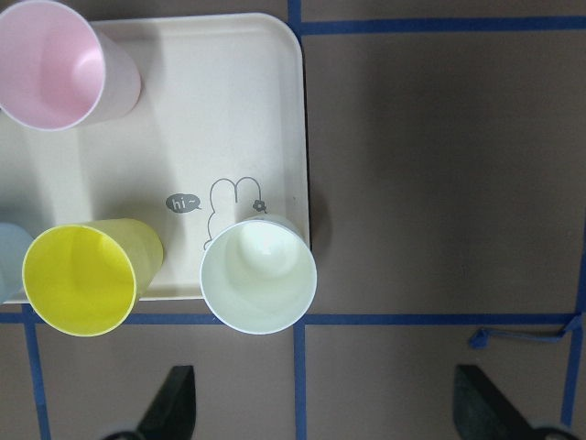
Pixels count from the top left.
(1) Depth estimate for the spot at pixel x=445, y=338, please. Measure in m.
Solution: Maybe 0.371 m.
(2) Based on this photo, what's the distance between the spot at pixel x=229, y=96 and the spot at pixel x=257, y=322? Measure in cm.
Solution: Best guess: 17.5 cm.
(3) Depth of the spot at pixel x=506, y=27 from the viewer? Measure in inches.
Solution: It's 12.6 in away.
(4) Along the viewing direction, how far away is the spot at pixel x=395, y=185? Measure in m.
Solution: Its depth is about 0.346 m.
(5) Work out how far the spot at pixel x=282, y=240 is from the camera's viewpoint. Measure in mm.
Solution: The camera is 356 mm from the spot at pixel x=282, y=240.
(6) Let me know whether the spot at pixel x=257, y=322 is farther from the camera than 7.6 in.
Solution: Yes
